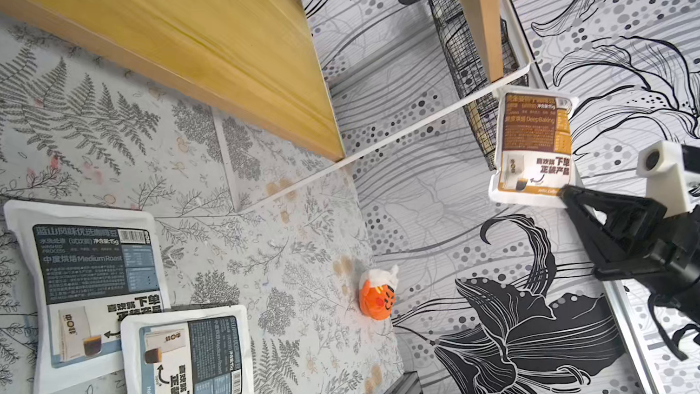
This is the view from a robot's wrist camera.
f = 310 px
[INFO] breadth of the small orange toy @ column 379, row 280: 6.6 cm
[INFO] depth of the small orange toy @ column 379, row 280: 60.3 cm
